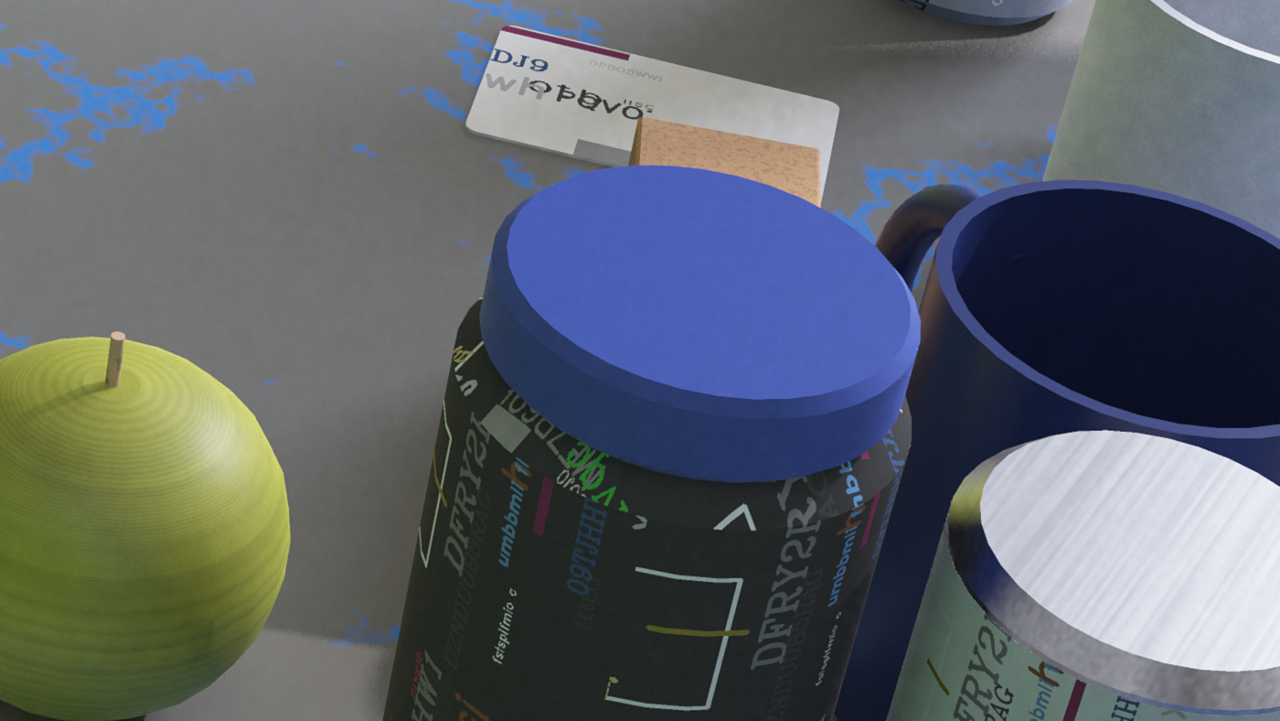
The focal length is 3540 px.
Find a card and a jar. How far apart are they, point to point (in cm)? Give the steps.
Card: at (624, 87), depth ≈ 86.3 cm
Jar: at (659, 460), depth ≈ 50.7 cm
Gap across the image ≈ 8.1 cm
Depth gap = 86.3 - 50.7 = 35.6 cm
Distance = √(gap across the image² + depth gap²) = √(8.1² + 35.6²) = 36.5 cm
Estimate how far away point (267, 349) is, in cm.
74.5
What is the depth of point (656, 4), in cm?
90.2
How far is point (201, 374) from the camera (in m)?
0.631
